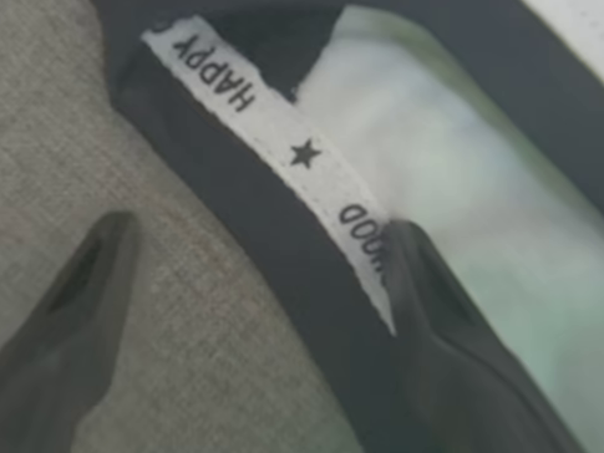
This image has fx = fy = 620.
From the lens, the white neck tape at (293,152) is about 3.8 in away.
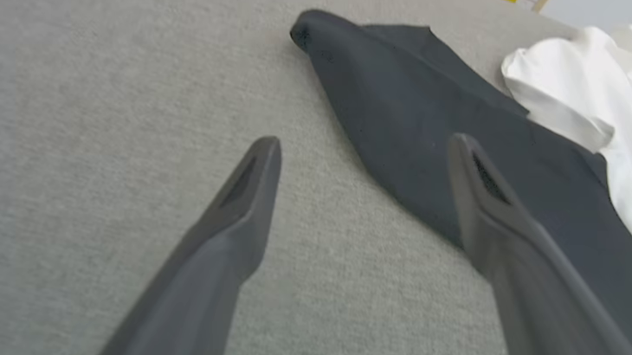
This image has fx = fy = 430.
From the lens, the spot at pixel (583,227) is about 9.1 in away.
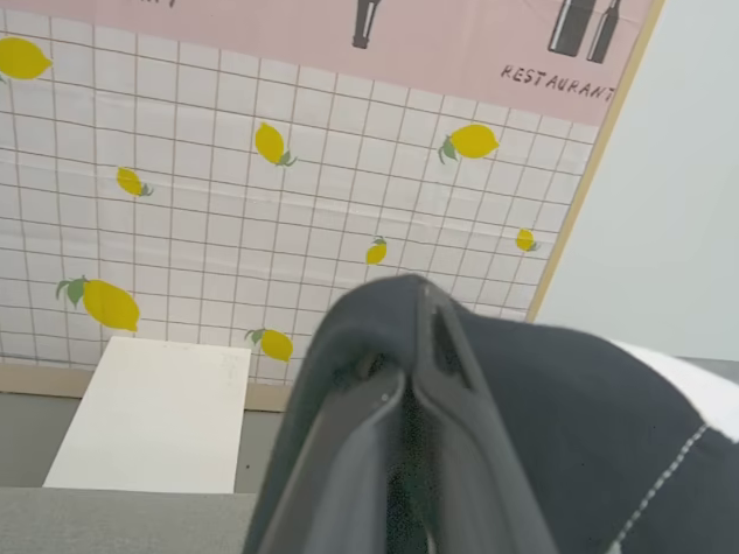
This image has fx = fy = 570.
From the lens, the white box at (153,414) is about 31.1 in away.
